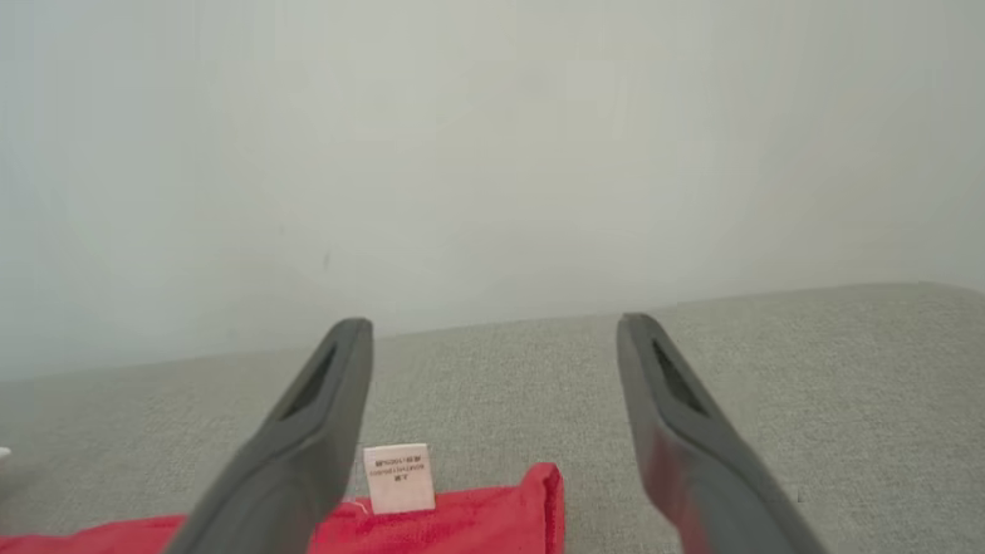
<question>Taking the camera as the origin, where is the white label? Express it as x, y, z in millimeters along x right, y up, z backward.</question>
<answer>-48, -80, -253</answer>
